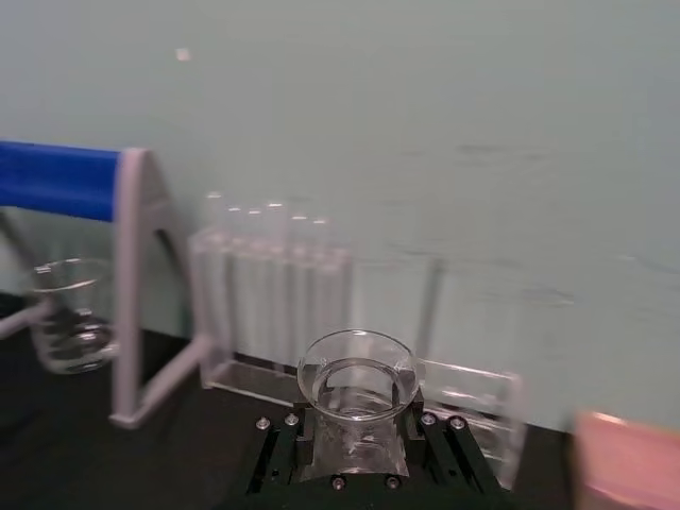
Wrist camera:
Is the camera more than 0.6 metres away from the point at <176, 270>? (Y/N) N
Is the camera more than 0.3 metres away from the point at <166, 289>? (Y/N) Y
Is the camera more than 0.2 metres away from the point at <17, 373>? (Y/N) Y
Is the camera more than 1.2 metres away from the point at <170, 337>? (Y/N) N
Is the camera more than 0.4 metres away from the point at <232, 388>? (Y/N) Y
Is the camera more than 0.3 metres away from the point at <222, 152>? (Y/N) Y
